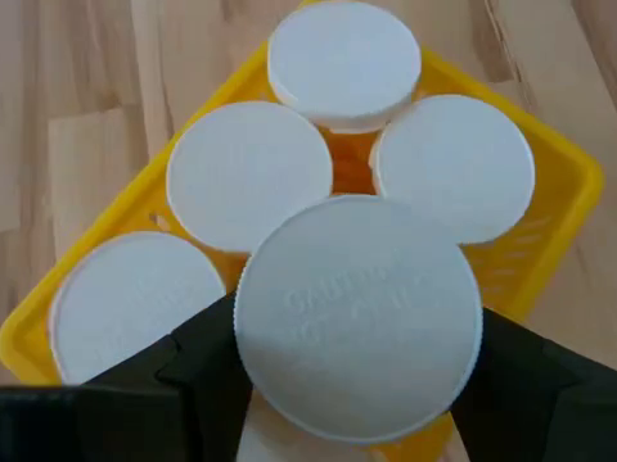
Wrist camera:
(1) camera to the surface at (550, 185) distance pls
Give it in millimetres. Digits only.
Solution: 131
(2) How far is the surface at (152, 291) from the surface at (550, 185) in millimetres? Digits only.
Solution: 123
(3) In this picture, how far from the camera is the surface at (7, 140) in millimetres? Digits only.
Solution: 187
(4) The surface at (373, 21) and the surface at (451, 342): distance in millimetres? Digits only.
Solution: 99
